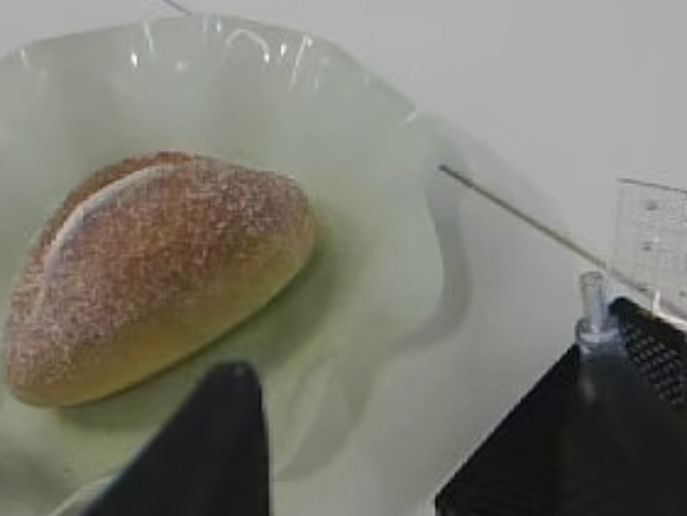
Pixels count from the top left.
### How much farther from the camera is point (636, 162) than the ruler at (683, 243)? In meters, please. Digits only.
0.197

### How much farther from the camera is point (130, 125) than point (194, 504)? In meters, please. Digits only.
0.389

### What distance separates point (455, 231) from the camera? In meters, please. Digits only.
0.462

